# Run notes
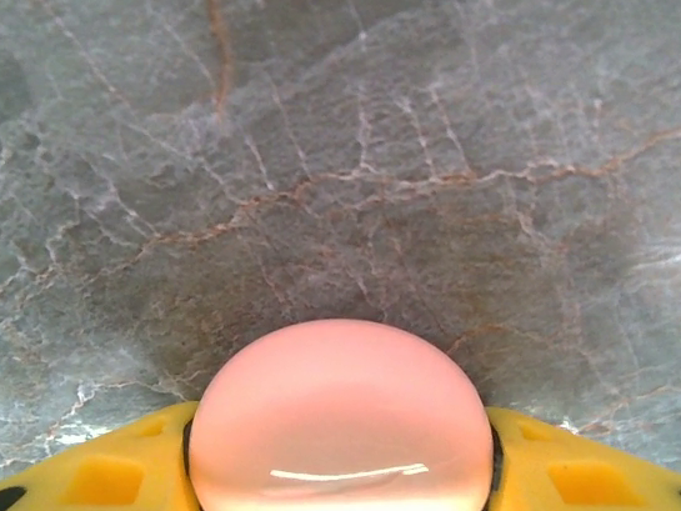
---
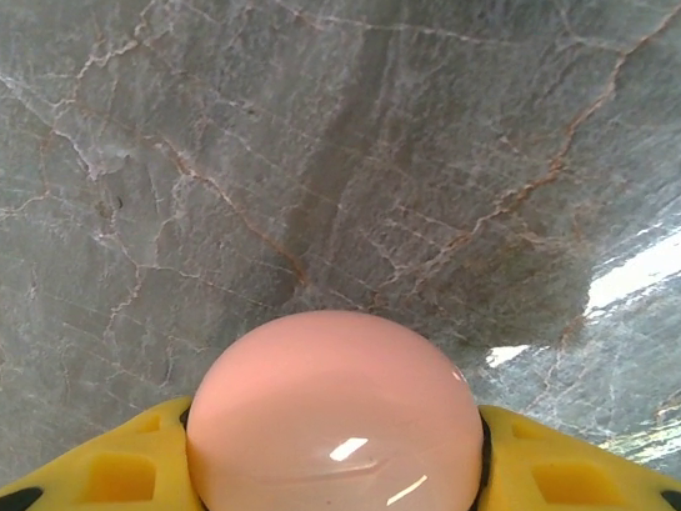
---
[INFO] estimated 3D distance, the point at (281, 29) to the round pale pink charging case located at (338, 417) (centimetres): 6.3
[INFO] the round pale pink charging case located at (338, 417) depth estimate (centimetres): 7.2
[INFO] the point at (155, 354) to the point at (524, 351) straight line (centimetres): 9.5
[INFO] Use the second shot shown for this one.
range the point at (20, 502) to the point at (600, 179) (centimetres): 9.5
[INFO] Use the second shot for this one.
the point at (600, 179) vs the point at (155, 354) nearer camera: point at (600, 179)
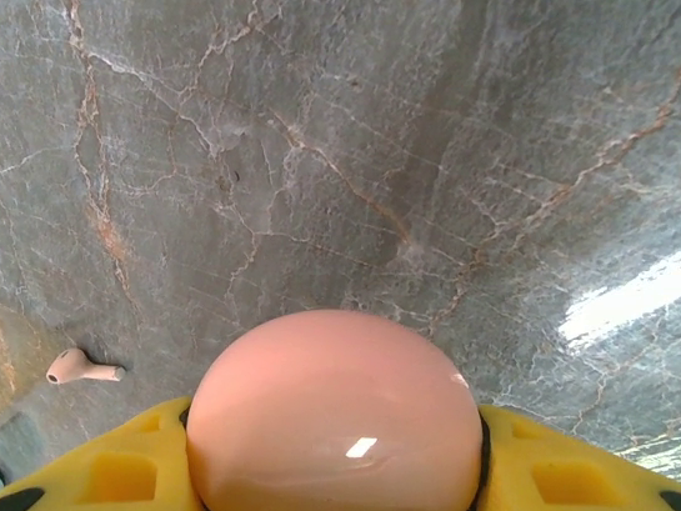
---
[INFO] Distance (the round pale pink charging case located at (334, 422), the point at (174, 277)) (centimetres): 10.5
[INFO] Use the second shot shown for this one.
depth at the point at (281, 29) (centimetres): 8.2
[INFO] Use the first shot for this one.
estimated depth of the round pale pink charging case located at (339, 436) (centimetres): 7.2
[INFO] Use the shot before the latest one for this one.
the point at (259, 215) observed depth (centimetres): 10.2
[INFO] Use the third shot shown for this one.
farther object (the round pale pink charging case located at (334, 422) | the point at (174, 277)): point at (174, 277)
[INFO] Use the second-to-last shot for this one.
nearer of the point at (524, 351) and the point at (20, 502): point at (20, 502)
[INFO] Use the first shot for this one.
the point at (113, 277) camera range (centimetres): 7.9
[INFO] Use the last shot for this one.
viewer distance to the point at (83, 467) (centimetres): 6.8
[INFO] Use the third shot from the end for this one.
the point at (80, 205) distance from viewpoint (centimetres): 7.2
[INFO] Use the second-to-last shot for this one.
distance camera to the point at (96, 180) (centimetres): 10.9
